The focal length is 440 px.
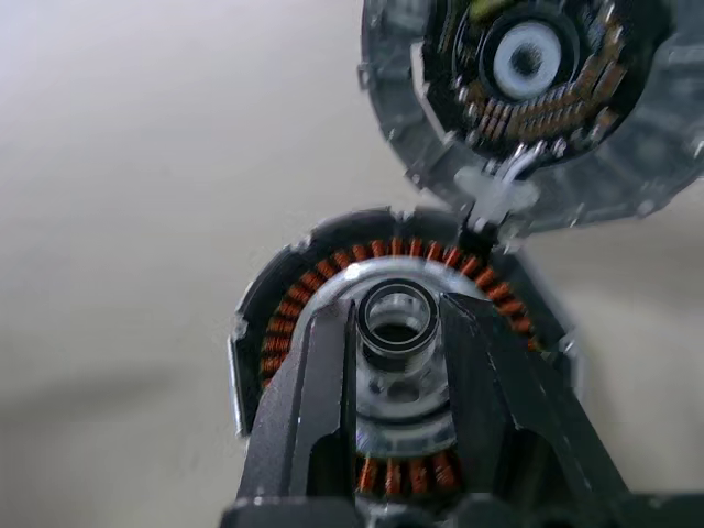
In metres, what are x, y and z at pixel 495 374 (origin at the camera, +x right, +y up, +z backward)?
(0.024, -0.018, -0.068)

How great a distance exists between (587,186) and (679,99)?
25mm

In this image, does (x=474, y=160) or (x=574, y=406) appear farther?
(x=474, y=160)

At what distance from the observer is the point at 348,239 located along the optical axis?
12.1 cm

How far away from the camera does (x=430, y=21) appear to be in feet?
0.365

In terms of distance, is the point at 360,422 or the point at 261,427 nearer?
the point at 261,427

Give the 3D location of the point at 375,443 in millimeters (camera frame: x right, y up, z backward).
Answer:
(7, -40, -95)

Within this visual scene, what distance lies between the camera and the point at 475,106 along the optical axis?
117mm

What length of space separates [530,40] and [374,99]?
0.044 m

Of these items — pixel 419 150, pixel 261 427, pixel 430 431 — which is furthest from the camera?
pixel 419 150

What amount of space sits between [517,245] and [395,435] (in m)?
0.062

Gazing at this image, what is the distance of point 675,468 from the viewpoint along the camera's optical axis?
4.47 inches

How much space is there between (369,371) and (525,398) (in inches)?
1.69

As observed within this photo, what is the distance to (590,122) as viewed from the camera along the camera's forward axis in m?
0.102

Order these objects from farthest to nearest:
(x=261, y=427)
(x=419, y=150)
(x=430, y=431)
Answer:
1. (x=419, y=150)
2. (x=430, y=431)
3. (x=261, y=427)

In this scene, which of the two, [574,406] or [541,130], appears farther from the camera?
[541,130]

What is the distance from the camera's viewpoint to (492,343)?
7.4 centimetres

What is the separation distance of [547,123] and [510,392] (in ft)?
0.244

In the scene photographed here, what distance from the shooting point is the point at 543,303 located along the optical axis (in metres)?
0.106

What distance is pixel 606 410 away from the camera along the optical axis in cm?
12.4

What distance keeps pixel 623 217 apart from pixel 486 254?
34 mm

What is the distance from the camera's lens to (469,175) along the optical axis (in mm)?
123

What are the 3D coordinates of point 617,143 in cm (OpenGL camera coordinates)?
(6.3, 2.8, -9.9)
